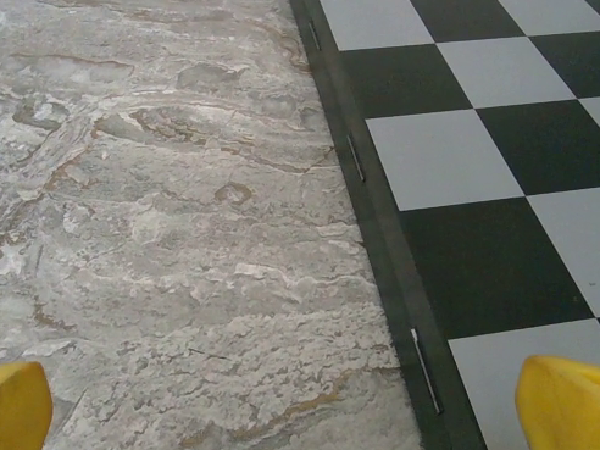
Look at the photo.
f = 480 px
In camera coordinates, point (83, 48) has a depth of 24.6 centimetres.
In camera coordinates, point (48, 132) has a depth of 20.9 centimetres.
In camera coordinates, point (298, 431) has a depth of 14.4 centimetres.
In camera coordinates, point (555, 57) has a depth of 18.9 centimetres.
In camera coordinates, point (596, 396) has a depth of 7.5 centimetres.
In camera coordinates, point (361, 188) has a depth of 17.0 centimetres.
